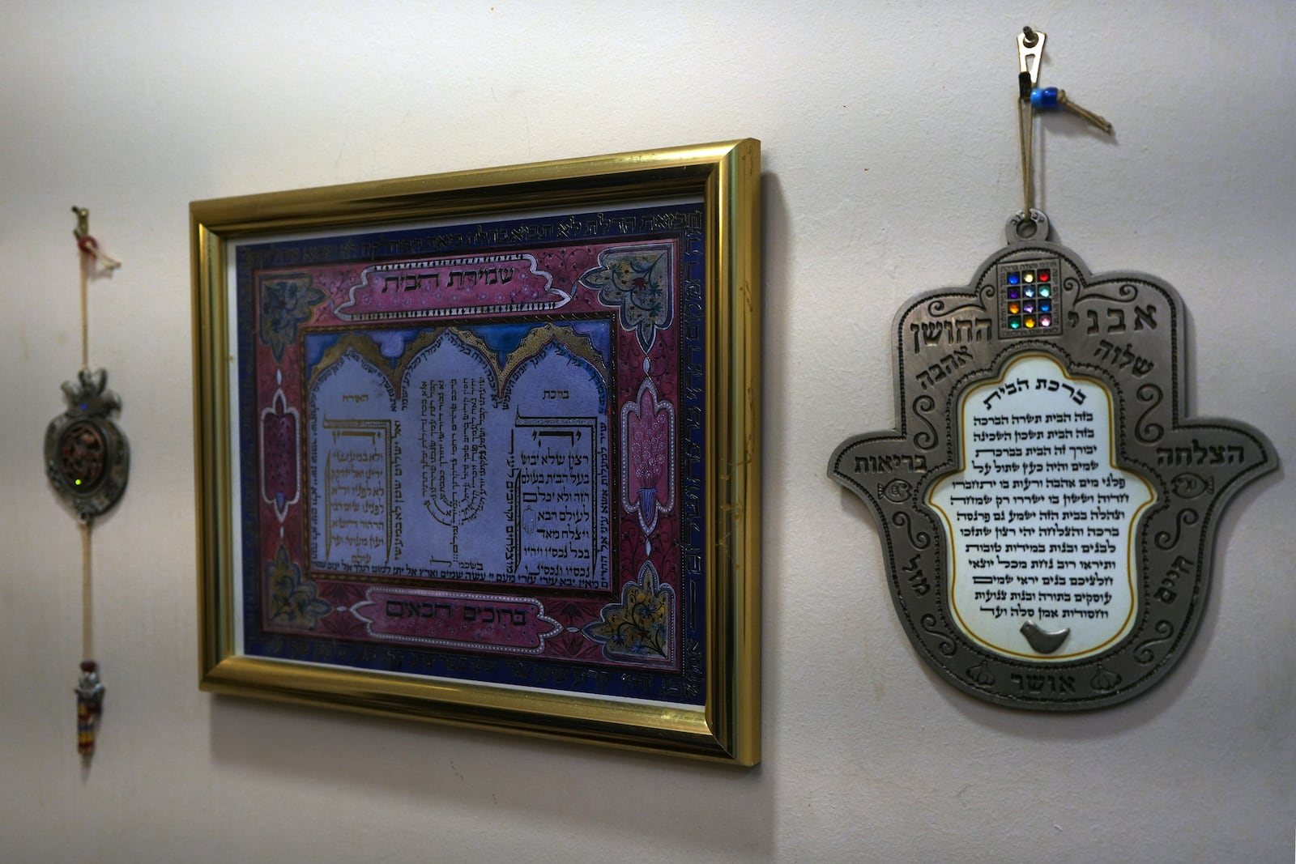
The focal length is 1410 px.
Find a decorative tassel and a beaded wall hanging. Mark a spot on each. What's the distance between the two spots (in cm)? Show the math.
Decorative tassel: at (88, 708), depth ≈ 60.1 cm
Beaded wall hanging: at (88, 468), depth ≈ 59.8 cm
Difference in the image plane ≈ 10.3 cm
Depth difference = 60.1 - 59.8 = 0.3 cm
Total distance = √(difference in the image plane² + depth difference²) = √(10.3² + 0.3²) = 10.3 cm
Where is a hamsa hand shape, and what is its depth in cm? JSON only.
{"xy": [1050, 479], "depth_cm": 46.0}
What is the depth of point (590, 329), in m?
0.511
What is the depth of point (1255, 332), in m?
0.444
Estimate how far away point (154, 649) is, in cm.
59.5
